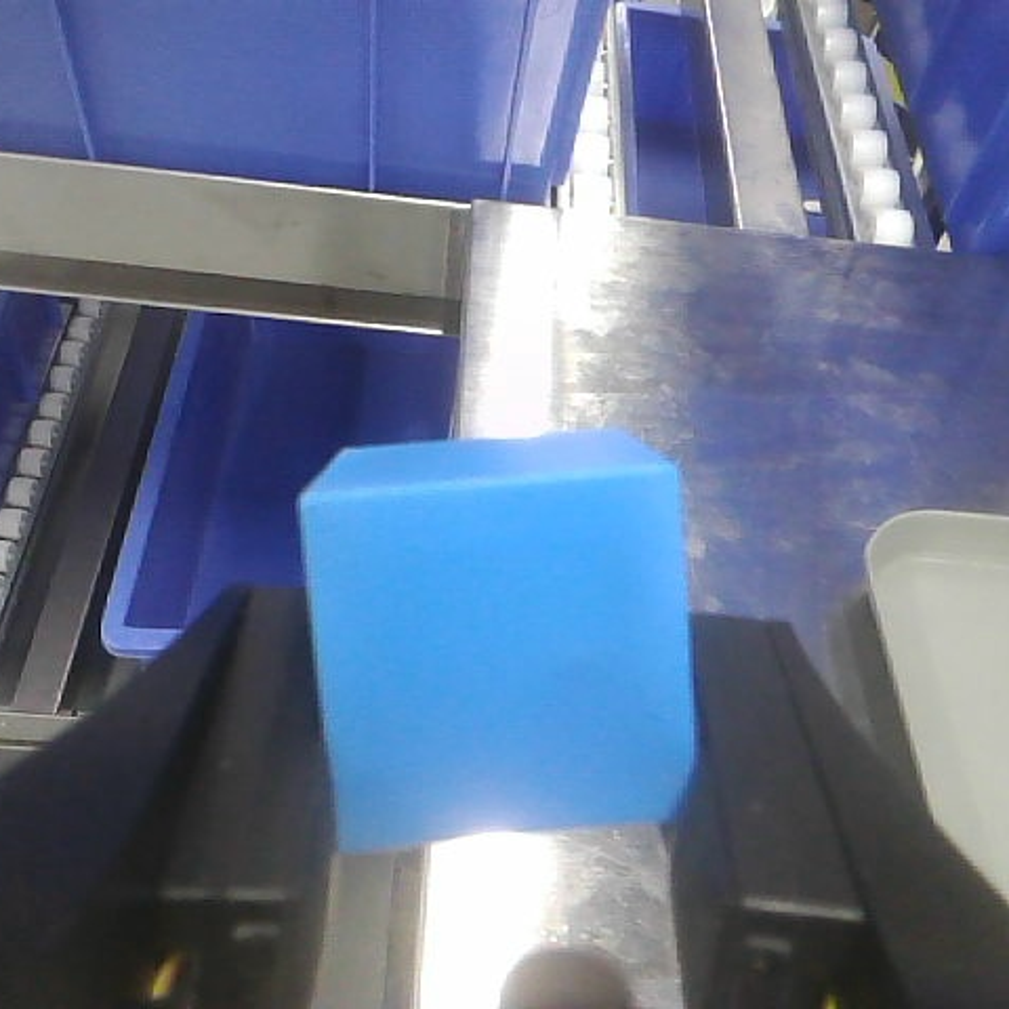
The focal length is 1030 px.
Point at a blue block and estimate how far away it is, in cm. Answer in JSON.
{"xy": [499, 589], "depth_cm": 9.2}
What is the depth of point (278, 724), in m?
0.093
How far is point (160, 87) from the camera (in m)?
0.471
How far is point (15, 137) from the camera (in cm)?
50.1
